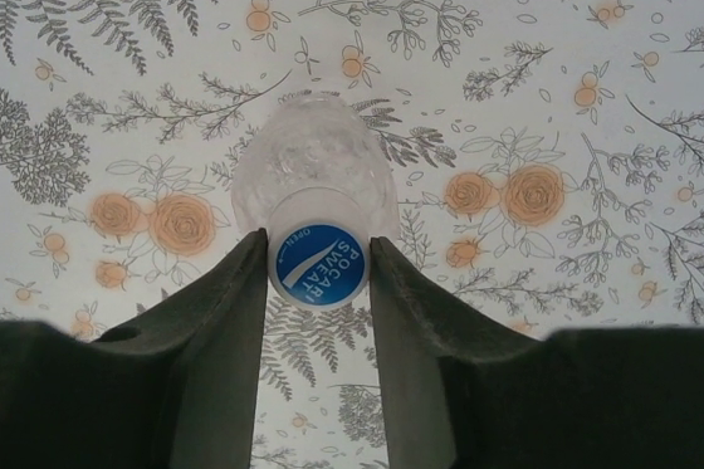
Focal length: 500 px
tool tip to the white cap at (317, 225), distance please
Report lengths in cm.
=> 1.6 centimetres
